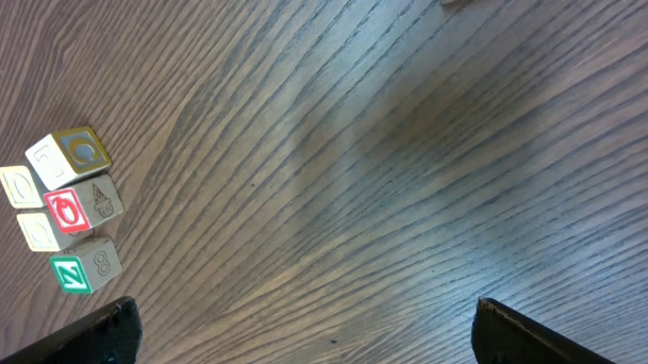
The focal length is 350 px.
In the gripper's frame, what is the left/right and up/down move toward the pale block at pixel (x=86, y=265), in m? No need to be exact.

0.16 metres to the left, 0.08 metres down

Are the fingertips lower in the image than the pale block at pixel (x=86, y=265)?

yes

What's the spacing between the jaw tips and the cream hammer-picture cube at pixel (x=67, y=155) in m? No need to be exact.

0.20 metres

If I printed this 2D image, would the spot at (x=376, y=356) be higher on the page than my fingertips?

no

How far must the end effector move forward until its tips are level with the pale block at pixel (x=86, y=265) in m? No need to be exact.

0.13 metres

